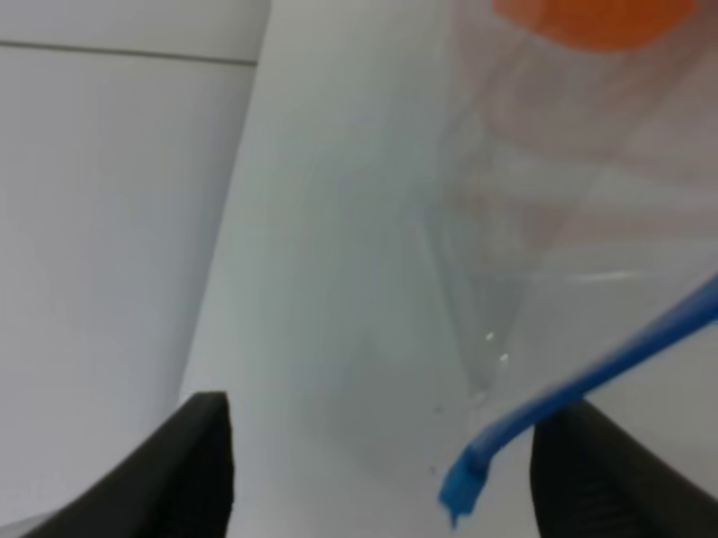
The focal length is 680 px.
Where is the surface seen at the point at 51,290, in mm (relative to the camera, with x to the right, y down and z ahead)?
(-234, 20, 526)

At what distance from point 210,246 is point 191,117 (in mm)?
125

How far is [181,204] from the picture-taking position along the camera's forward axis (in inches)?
21.13

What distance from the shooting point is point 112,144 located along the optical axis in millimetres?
476

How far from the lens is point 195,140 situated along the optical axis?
0.507 metres

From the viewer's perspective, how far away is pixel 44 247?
50.0 centimetres

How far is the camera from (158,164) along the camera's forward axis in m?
0.503

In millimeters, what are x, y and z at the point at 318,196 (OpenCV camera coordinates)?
(-26, -44, 440)

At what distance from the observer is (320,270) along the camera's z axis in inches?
17.50

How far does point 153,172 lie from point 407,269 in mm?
228

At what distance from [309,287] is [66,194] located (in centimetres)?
18.5

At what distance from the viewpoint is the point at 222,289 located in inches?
21.48

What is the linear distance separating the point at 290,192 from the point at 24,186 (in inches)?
7.01

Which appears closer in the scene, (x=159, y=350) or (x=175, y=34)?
(x=175, y=34)

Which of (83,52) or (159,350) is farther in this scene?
(159,350)

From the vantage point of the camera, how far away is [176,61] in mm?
460

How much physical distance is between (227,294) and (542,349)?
0.289 metres

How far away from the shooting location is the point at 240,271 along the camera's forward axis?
52.3 centimetres

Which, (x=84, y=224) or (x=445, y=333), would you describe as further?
(x=84, y=224)

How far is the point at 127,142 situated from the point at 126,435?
326 millimetres

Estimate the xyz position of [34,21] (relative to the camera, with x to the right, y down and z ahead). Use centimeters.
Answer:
(-18.9, -14.2, 40.3)
